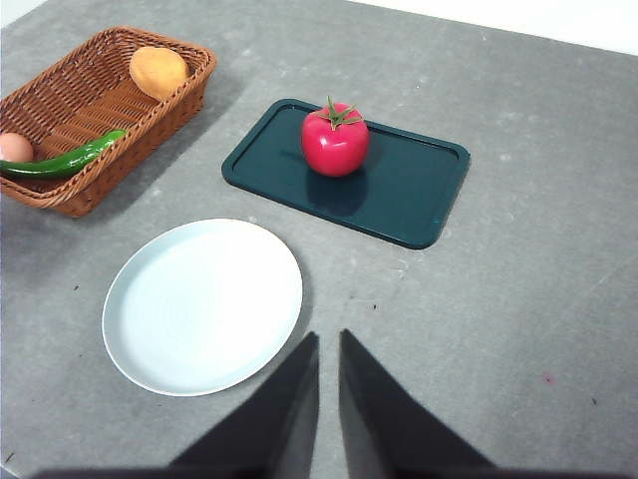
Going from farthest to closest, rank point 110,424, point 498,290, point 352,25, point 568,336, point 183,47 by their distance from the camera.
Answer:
point 352,25
point 183,47
point 498,290
point 568,336
point 110,424

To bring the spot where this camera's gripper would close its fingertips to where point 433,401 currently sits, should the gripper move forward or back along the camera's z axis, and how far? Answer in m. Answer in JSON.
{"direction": "forward", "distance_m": 0.252}

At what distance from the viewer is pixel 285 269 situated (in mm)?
444

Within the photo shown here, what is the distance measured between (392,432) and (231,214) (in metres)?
0.448

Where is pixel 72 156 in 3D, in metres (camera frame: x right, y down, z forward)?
(-0.288, -0.093, 0.511)

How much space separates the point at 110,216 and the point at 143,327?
0.156 meters

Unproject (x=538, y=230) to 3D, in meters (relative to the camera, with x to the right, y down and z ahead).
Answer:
(0.221, -0.009, 0.471)

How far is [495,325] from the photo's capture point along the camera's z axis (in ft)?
1.352

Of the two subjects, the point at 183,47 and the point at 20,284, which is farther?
the point at 183,47

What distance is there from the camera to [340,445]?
0.359m

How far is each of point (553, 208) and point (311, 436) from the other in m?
0.463

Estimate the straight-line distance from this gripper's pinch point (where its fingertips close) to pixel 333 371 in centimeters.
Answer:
28.4

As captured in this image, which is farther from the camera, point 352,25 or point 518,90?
point 352,25

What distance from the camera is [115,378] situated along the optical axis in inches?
15.66

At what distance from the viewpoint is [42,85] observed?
55.5cm

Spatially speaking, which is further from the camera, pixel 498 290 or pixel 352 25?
pixel 352 25

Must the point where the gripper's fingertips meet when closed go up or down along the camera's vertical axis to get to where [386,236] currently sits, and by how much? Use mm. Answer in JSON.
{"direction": "up", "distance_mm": 32}

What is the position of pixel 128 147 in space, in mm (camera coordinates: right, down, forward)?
(-214, -98, 486)

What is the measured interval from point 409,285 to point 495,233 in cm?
11.4

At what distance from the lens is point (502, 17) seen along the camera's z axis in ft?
2.227

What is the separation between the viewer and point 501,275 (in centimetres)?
44.2

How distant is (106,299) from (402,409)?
407mm

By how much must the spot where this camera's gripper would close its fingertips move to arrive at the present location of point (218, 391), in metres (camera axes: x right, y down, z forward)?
(-0.093, 0.102, 0.262)

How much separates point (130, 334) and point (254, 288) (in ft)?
0.392

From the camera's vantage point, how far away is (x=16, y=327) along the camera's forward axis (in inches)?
16.98

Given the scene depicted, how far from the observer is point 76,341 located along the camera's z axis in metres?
0.420

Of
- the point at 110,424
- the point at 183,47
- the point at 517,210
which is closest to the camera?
the point at 110,424
